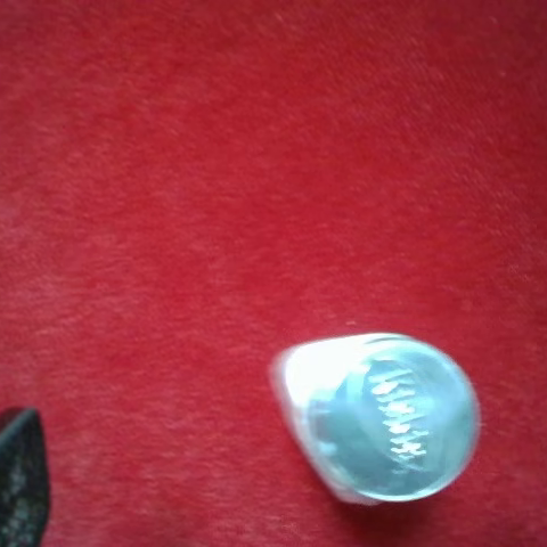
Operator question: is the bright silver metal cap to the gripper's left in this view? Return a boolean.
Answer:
False
